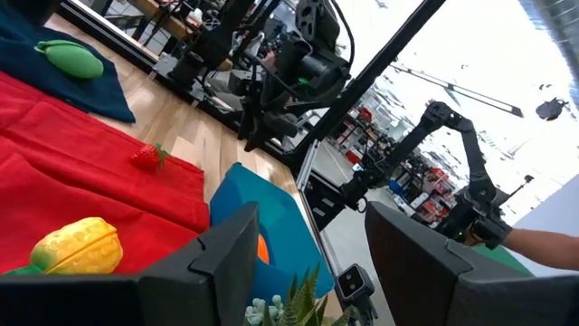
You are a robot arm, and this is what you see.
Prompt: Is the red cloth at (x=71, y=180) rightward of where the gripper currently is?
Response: No.

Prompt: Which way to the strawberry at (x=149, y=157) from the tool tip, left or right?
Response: Left.

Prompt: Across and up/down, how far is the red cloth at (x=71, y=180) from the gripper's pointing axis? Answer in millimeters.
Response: Left 226 mm and down 55 mm.

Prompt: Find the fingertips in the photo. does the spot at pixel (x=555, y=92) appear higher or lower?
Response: Higher.

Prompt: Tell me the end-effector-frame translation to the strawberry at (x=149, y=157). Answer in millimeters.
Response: Left 198 mm, down 65 mm and forward 269 mm.

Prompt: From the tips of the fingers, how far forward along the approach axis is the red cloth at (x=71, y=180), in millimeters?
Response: 164 mm.

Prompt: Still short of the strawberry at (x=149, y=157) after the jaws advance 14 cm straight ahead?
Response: Yes.

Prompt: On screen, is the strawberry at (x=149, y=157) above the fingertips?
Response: Yes.

